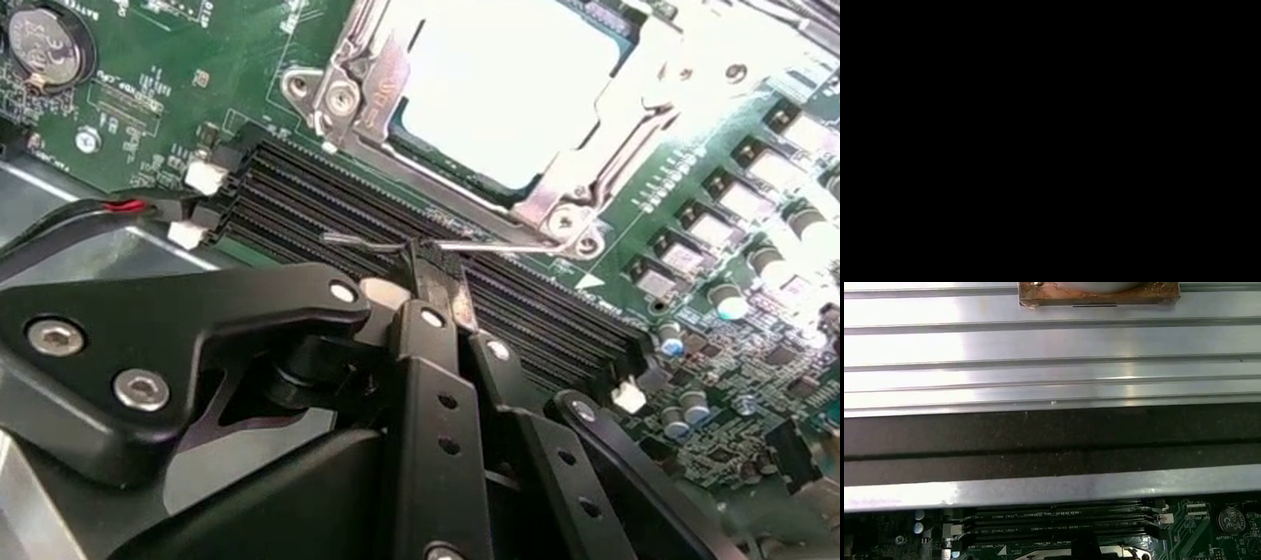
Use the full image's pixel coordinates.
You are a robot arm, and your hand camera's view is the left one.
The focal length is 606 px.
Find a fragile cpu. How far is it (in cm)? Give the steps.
Position in the image: (512, 70)
Endpoints: (457, 160), (553, 0)
Apparent size = sqrt((553 - 457)**2 + (160 - 0)**2) = 187 px
Real size ~ 4.3 cm
Distance from the camera = focal length * real size / apparent size = 606 * 4.3 / 187 = 13.9 cm
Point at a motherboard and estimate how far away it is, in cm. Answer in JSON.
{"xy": [176, 64], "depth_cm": 16.6}
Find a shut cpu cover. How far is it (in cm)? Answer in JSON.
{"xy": [355, 70], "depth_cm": 15.4}
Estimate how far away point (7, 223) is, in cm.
17.5
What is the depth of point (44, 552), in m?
0.068
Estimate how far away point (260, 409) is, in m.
0.110
